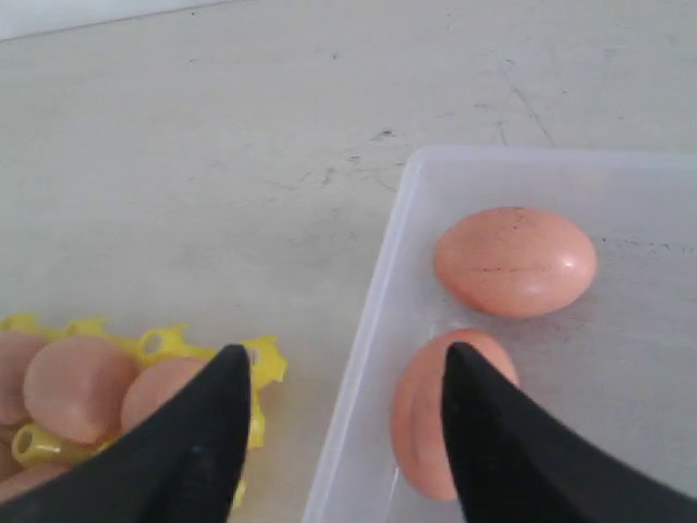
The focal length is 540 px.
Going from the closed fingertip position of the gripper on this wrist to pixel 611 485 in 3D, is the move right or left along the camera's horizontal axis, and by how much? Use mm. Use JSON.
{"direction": "right", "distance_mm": 35}

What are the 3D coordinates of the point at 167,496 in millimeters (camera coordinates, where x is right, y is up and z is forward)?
(-23, -32, 68)

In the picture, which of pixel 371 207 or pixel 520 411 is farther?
pixel 371 207

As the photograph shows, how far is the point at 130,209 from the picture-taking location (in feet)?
1.139

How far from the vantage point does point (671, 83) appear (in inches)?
9.54

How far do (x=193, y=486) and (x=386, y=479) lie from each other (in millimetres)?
153

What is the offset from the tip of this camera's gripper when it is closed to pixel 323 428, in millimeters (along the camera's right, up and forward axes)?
(-10, -51, 117)

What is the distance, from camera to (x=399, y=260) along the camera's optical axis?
257mm

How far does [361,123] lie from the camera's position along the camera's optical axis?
30.3 cm

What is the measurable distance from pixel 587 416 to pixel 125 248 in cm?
26.9

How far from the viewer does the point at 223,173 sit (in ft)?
1.080

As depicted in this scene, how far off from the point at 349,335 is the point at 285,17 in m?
0.234

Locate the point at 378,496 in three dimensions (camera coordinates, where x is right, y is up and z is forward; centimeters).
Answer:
(1.3, -10.3, 21.6)

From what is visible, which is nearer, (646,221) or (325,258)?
(646,221)

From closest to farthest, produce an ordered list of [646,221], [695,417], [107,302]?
[695,417] → [646,221] → [107,302]

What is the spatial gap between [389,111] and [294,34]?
0.350 ft

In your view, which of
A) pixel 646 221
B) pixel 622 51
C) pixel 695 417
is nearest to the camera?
pixel 695 417

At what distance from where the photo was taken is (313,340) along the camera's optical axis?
0.257m

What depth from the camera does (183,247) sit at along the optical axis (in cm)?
31.6

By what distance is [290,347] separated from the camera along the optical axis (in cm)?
26.0

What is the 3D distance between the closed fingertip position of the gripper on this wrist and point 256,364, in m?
0.113

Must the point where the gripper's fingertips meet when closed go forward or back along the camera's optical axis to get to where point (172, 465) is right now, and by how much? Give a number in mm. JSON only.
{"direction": "back", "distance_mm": 48}

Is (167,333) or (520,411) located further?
(167,333)

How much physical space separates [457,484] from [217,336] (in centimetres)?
19.3

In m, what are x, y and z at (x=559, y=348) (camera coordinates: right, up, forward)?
(0.084, -0.043, 0.213)

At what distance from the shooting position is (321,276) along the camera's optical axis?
27.1cm

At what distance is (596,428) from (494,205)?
0.102 metres
